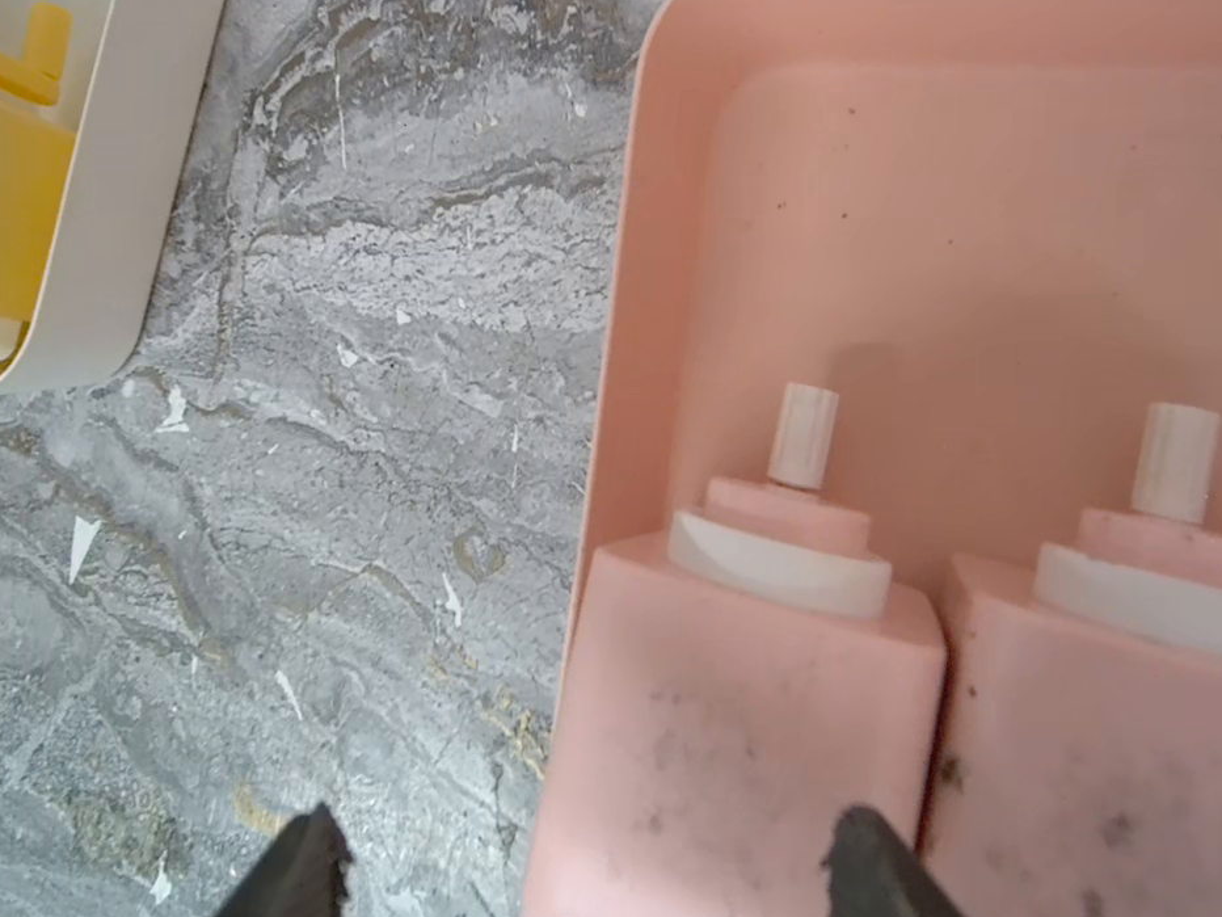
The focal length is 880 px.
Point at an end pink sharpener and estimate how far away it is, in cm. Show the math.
Position in the image: (742, 716)
Endpoints: (560, 703), (925, 773)
Size in the image = sqrt((925 - 560)^2 + (773 - 703)^2) = 372 px
Actual size ≈ 5.2 cm
Depth = focal length * actual size / size in the image = 880 * 5.2 / 372 = 12.3 cm
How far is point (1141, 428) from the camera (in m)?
0.178
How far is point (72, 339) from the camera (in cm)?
23.9
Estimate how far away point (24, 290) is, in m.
0.230
